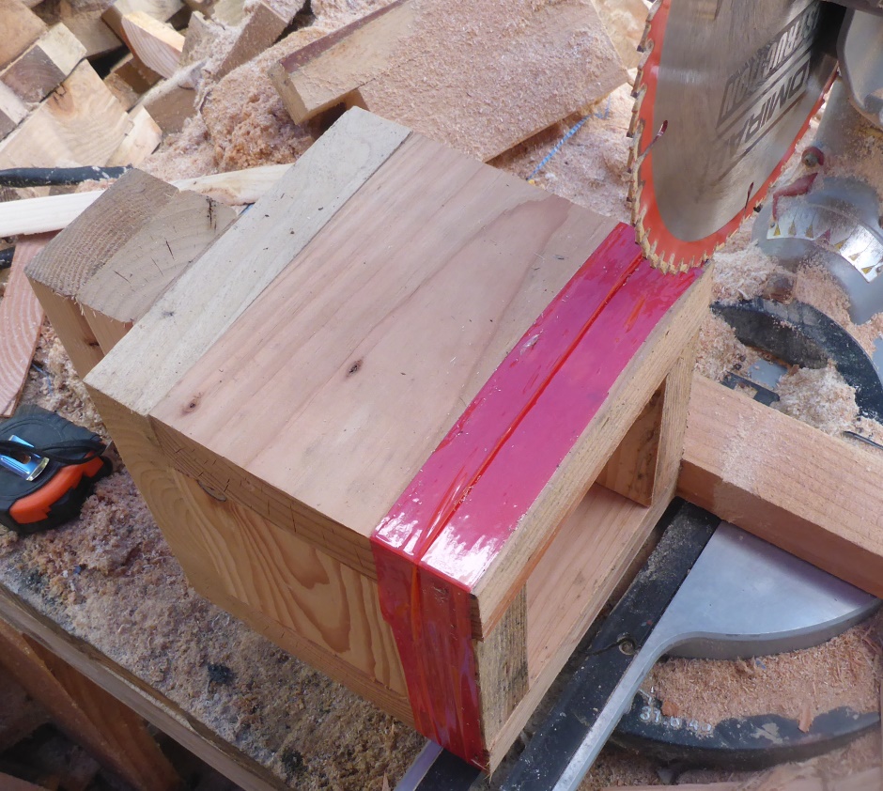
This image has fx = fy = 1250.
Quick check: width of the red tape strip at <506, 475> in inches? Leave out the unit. 2.1
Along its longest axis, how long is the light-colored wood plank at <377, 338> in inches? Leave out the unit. 8.4
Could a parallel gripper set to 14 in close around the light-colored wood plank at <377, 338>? yep
